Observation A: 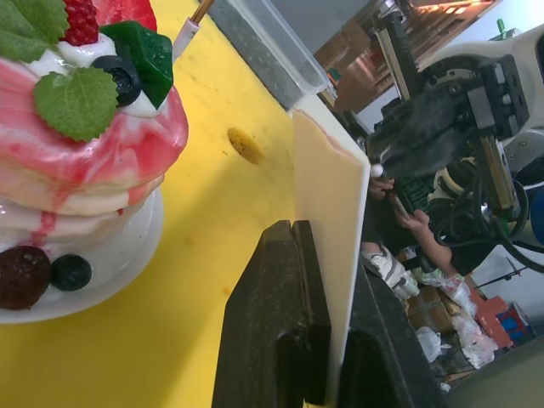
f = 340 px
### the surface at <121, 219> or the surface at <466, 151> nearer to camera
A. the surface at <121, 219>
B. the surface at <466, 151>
A

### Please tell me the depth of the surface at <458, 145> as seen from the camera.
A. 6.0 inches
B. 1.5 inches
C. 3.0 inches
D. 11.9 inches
A

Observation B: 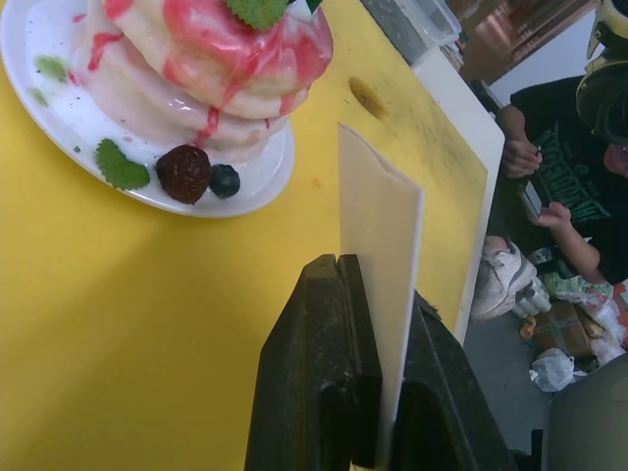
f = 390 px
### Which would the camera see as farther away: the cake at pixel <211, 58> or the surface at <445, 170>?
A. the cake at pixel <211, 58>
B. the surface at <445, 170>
B

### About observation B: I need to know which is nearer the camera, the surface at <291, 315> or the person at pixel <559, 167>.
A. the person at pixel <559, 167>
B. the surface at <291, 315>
B

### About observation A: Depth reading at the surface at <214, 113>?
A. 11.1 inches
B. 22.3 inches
A

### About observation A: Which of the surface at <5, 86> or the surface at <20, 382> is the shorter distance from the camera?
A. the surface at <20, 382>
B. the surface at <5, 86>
B

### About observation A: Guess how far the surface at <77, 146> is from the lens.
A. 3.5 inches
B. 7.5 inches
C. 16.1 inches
A

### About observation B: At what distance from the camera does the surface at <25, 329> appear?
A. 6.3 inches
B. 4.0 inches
B

